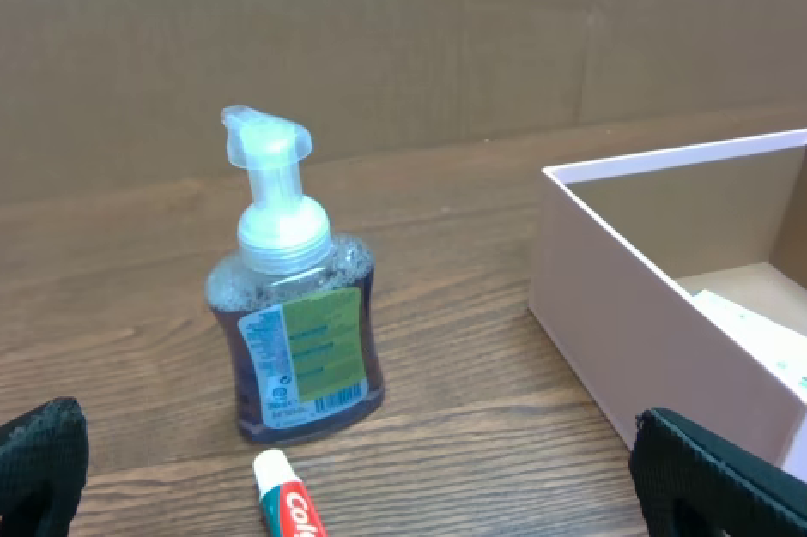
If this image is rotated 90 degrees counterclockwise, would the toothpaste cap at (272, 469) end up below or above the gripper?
Below
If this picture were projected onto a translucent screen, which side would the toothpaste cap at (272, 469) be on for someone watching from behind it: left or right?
Right
